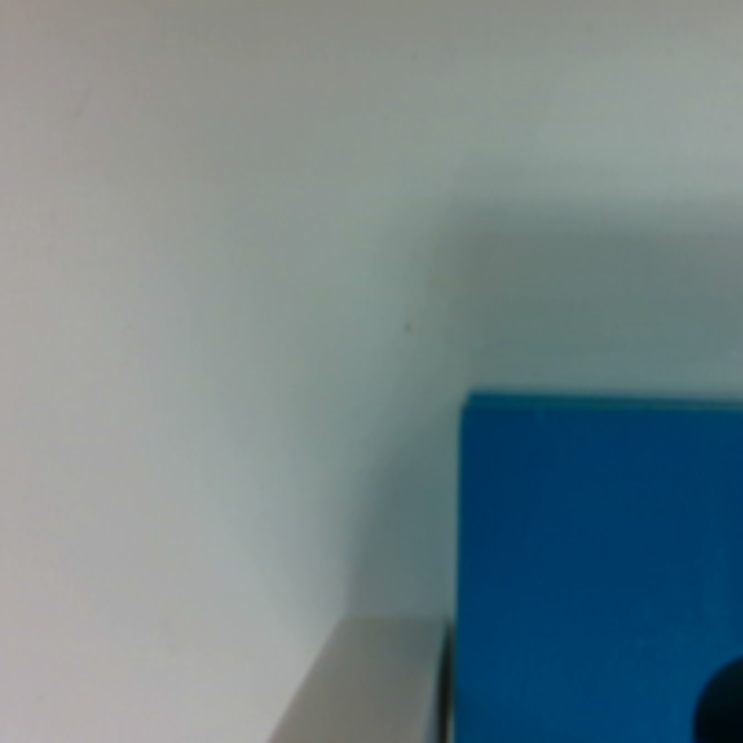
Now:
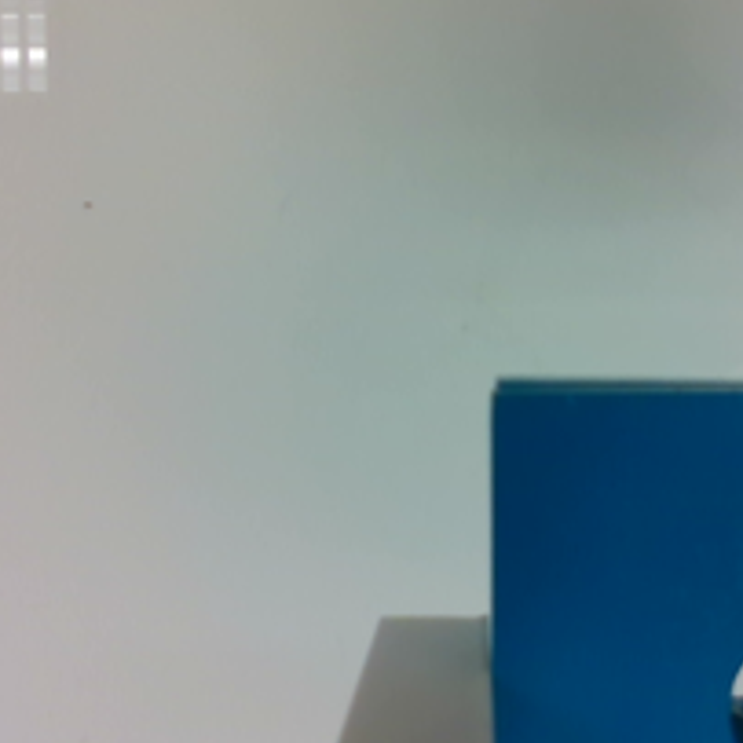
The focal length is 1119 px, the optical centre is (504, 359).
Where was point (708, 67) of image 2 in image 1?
out of view
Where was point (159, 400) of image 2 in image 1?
out of view
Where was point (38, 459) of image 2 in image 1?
out of view
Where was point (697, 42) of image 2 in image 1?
out of view
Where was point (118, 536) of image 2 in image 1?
out of view
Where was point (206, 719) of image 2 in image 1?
out of view
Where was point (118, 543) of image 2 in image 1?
out of view
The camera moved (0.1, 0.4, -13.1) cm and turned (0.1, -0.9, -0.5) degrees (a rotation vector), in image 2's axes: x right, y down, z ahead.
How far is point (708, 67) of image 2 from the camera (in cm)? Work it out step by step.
Same point in image 1: out of view, so can't triangulate
Depth by eye ≈ 27.8 cm
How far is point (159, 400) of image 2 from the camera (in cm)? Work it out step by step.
Same point in image 1: out of view, so can't triangulate
Depth by eye ≈ 28.0 cm
